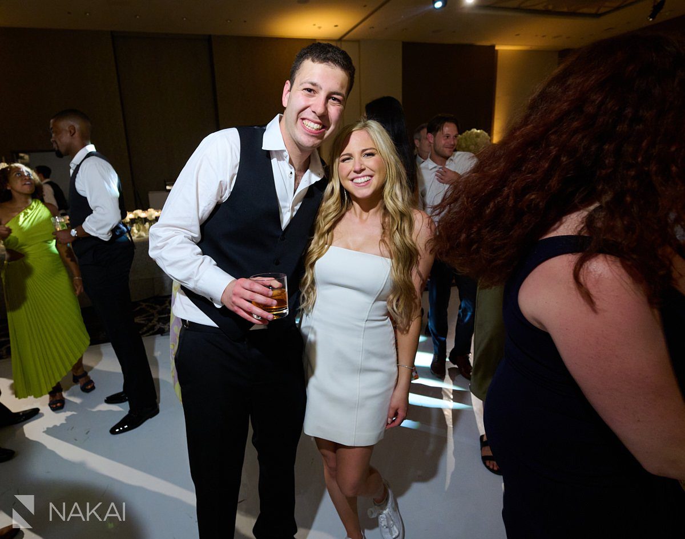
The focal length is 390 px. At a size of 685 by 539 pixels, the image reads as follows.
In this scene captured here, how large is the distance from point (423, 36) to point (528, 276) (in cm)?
952

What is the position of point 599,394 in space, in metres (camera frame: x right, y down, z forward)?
(0.45, 0.22, 0.69)

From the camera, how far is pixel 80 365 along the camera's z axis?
288 cm

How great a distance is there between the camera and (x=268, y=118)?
8242 millimetres

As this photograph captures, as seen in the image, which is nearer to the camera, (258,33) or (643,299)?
(643,299)

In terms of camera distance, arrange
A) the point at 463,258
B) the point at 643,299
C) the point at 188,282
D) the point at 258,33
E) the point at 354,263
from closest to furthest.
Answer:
the point at 643,299 → the point at 463,258 → the point at 188,282 → the point at 354,263 → the point at 258,33

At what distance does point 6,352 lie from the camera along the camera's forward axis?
3.53 metres

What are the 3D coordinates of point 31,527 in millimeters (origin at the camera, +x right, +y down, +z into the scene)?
(-1373, 1140, 1740)

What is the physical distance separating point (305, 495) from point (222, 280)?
4.31 ft

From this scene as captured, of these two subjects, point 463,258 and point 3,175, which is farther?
point 3,175

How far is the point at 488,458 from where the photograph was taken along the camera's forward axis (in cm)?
207

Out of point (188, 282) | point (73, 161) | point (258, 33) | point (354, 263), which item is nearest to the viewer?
point (188, 282)

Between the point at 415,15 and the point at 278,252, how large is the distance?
25.3ft

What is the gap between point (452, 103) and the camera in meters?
9.60

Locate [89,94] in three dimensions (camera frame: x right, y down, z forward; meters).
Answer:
(-4.57, -3.17, 7.13)

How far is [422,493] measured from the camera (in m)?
1.90

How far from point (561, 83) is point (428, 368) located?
102 inches

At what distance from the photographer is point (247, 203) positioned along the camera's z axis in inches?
49.9

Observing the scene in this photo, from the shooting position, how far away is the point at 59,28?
269 inches

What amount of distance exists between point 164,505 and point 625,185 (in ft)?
7.12

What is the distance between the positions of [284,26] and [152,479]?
25.5 ft

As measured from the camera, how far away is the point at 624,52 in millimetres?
688

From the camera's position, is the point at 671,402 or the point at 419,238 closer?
the point at 671,402
